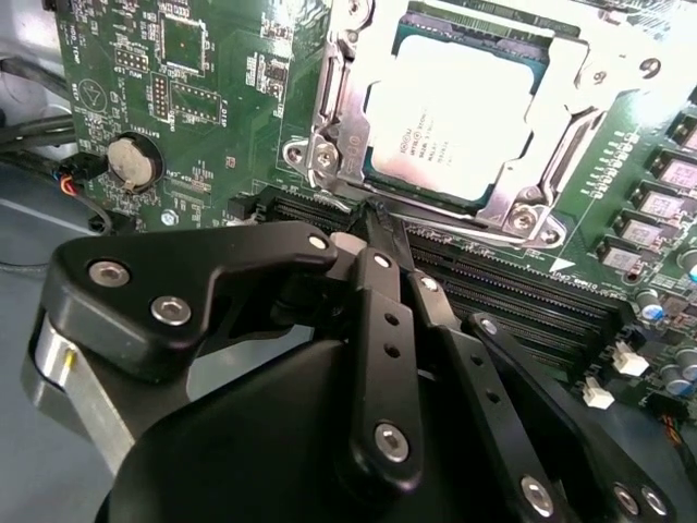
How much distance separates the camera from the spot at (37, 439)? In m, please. 0.126 metres or so.
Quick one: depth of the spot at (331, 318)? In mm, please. It's 115 millimetres away.
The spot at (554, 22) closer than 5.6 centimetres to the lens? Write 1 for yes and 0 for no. 0
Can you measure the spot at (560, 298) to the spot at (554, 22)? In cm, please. About 9.2 centimetres.
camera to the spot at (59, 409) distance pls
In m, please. Maybe 0.077 metres.
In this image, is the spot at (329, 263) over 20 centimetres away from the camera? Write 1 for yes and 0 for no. 0
